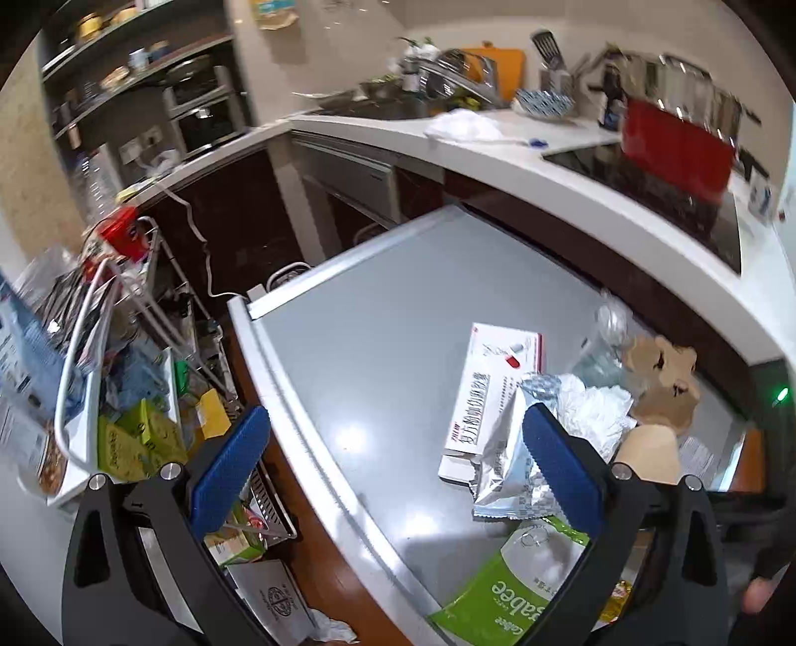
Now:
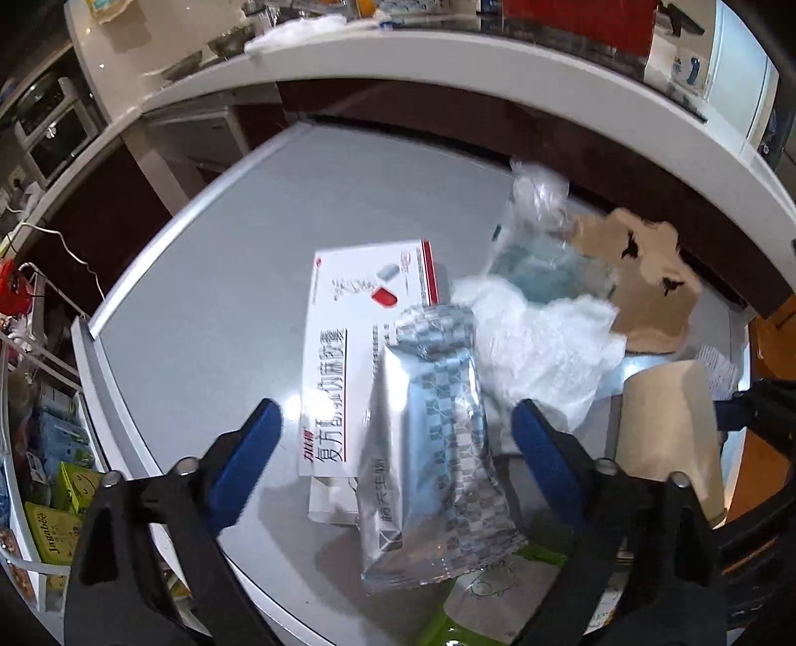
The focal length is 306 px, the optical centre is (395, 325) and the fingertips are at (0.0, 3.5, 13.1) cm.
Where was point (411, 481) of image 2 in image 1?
[515, 457]
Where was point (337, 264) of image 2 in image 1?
[486, 334]
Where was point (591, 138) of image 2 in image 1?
[655, 283]
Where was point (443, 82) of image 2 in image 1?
[569, 221]
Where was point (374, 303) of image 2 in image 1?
[506, 364]
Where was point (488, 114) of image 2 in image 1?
[594, 250]
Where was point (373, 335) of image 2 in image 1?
[504, 381]
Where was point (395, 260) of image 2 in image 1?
[521, 341]
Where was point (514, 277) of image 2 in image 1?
[585, 369]
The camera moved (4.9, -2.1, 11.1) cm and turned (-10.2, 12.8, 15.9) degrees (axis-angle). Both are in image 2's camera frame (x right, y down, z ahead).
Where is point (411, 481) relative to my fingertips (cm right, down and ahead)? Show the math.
Same point in image 1: (515, 457)
Lens distortion: large, but it has little effect on this depth
Corrected for the turn = (515, 457) rotated by (10.2, -12.8, -15.9) degrees = (459, 366)
Parallax in y = 366 - 481 = -115 px
Pixels from centre = 366 - 325 = 41 px
Depth = (focal length · move down - pixels from centre · move ahead) / parallax = (306 · (-2.1) - 41 · 11.1) / (-115) = (-642.6 - 455.1) / (-115) = -1097.7 / (-115) = 9.5 cm
Right of the camera ≈ 0.6 cm
Down from the camera ≈ 5.4 cm
Offset = (right, down, depth) - fingertips = (0.6, 5.4, 9.5) - (0.0, 3.5, 13.1) = (0.6, 1.9, -3.6) cm
Between the fingers? maybe
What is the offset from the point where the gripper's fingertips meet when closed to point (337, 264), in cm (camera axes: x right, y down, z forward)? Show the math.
Same point in image 1: (486, 334)
Lens distortion: too large to triangulate
Depth by eye ≈ 17.0 cm
Right of the camera = (x - centre x) · depth / focal length = (337 - 395) · 17.0 / 306 = -3.2 cm
Down from the camera = (y - centre y) · depth / focal length = (264 - 325) · 17.0 / 306 = -3.4 cm
Offset = (right, down, depth) - fingertips = (-3.2, -3.4, 17.0) - (0.0, 3.5, 13.1) = (-3.2, -6.9, 3.9) cm
Between the fingers? no
